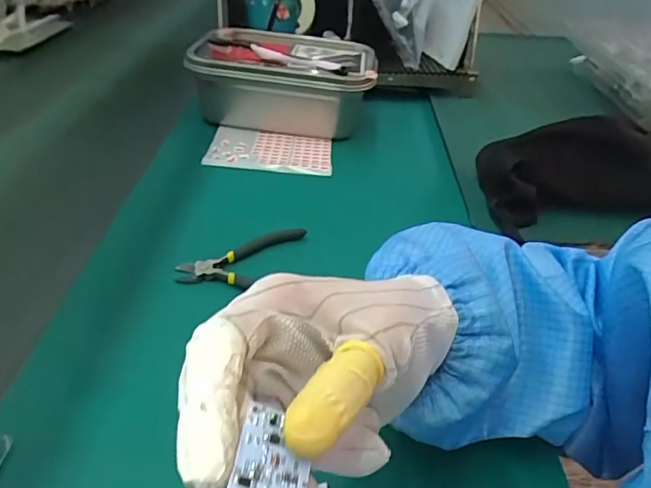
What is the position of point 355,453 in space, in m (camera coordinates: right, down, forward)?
(0.011, 0.077, 0.183)

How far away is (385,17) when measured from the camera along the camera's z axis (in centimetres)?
80.4

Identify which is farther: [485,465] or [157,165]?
[157,165]

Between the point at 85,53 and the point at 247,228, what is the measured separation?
53.6 centimetres

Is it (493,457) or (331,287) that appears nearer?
(331,287)

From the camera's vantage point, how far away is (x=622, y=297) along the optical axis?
283 mm

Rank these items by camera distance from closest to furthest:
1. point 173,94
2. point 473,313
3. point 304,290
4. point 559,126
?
point 304,290, point 473,313, point 559,126, point 173,94

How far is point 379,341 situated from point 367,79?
493mm

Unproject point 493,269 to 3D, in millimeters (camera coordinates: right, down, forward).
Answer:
(102, 15, 302)

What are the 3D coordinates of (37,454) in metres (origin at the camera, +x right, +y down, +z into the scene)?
(-0.172, 0.126, 0.298)

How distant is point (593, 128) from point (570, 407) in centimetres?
33.2

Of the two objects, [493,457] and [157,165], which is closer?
[493,457]

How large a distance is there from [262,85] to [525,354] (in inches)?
17.58

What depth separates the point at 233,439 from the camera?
148 millimetres

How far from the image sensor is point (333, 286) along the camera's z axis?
8.08 inches

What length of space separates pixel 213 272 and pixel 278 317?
0.838ft

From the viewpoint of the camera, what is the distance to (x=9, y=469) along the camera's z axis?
288mm

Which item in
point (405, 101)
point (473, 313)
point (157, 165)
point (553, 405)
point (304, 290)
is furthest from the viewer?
point (405, 101)

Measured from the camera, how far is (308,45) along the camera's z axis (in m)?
0.701

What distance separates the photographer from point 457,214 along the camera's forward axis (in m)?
0.645

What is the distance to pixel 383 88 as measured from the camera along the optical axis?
2.527 feet

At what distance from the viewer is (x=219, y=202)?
23.19 inches

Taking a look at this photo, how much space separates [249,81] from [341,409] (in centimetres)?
52.1
